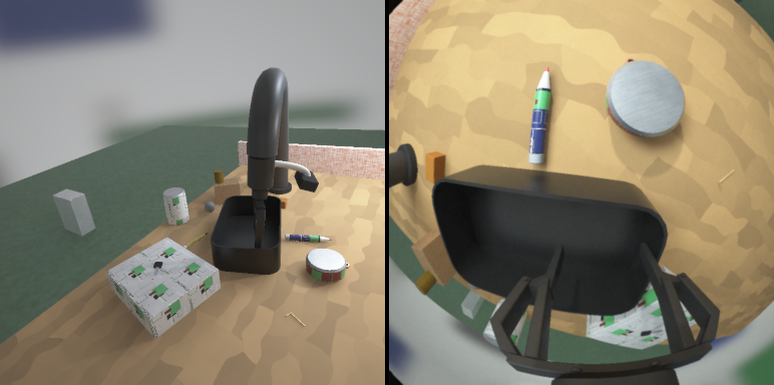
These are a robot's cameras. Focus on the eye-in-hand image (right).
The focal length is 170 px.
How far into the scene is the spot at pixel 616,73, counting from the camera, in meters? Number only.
0.134
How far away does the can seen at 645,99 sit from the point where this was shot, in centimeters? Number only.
13.9
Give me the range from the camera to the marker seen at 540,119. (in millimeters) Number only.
172
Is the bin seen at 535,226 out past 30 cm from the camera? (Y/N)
N
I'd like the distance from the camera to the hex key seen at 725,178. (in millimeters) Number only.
182
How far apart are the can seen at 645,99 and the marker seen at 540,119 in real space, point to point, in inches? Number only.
4.4
